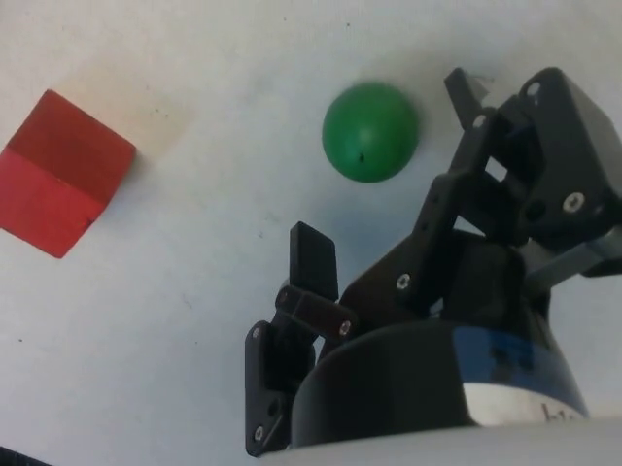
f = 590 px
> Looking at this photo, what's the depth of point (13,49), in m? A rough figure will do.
0.27
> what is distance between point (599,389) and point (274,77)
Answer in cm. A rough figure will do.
33
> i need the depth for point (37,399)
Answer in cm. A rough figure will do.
49
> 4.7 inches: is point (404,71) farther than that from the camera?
yes
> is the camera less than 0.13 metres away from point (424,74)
no
